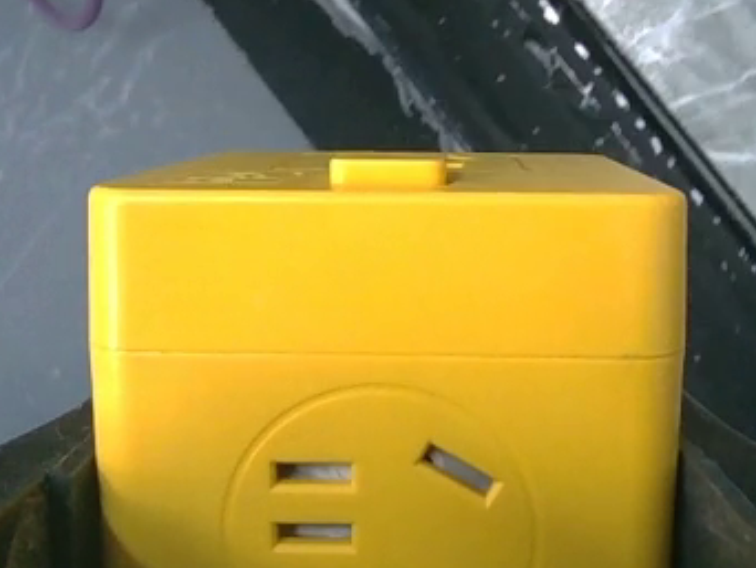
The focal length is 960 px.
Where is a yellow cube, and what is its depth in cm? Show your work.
Position in the image: (390, 323)
Opposite edges: (98, 450), (675, 455)
Apparent size = sqrt((675 - 98)^2 + (455 - 450)^2) = 577 px
Physical size: about 5.7 cm
Depth = focal length * physical size / apparent size = 960 * 5.7 / 577 = 9.5 cm
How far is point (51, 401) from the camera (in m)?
0.548
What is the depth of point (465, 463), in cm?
9.5
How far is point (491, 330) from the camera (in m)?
0.094
